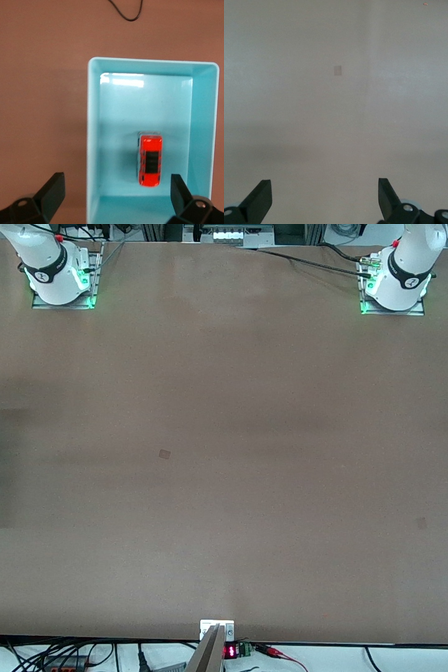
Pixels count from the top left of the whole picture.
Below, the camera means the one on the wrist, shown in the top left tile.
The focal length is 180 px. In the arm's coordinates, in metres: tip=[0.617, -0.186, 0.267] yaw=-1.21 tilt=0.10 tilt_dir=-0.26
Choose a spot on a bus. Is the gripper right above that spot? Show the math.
Bus: pixel (150, 159)
Where the gripper would land: (119, 133)
Error right in the picture: about 0.064 m
Error up in the picture: about -0.048 m
Picture right, in the arm's axes = (cos(yaw), sin(yaw)) = (cos(-1.21), sin(-1.21)) = (0.353, -0.936)
Picture up, in the arm's axes = (-sin(yaw), cos(yaw)) = (0.936, 0.353)
Move = error right * picture right + error up * picture up = 0.064 * (0.353, -0.936) + (-0.048) * (0.936, 0.353) = (-0.022, -0.077) m
Goal = tip + move = (0.617, -0.186) + (-0.022, -0.077) = (0.595, -0.263) m
Length of the move = sqrt((-0.022)^2 + (-0.077)^2) = 0.080 m
Lined up (within 0.02 m)? 0.080 >= 0.02, so no
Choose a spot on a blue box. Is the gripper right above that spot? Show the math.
Blue box: pixel (204, 121)
Where the gripper would land: (119, 133)
Error right in the picture: about 0.177 m
Error up in the picture: about 0.030 m
Picture right, in the arm's axes = (cos(yaw), sin(yaw)) = (cos(-1.21), sin(-1.21)) = (0.353, -0.936)
Picture up, in the arm's axes = (-sin(yaw), cos(yaw)) = (0.936, 0.353)
Move = error right * picture right + error up * picture up = 0.177 * (0.353, -0.936) + 0.030 * (0.936, 0.353) = (0.091, -0.155) m
Goal = tip + move = (0.617, -0.186) + (0.091, -0.155) = (0.708, -0.341) m
Length of the move = sqrt(0.091^2 + (-0.155)^2) = 0.180 m
Lined up (within 0.02 m)? 0.180 >= 0.02, so no
